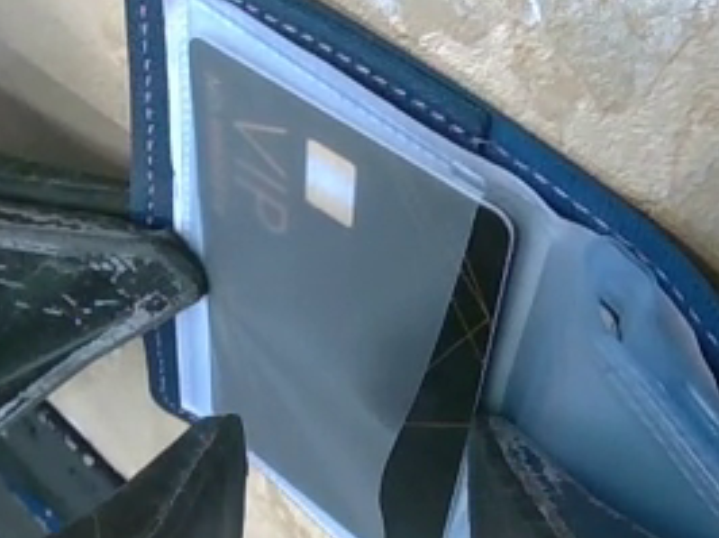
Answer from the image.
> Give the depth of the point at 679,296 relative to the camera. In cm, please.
10.9 centimetres.
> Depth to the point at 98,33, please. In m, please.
0.184 metres.
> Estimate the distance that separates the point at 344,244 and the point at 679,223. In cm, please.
5.0 centimetres.
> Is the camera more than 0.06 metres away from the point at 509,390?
Yes.
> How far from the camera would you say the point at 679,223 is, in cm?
11.0 centimetres.
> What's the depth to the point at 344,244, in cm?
14.6 centimetres.
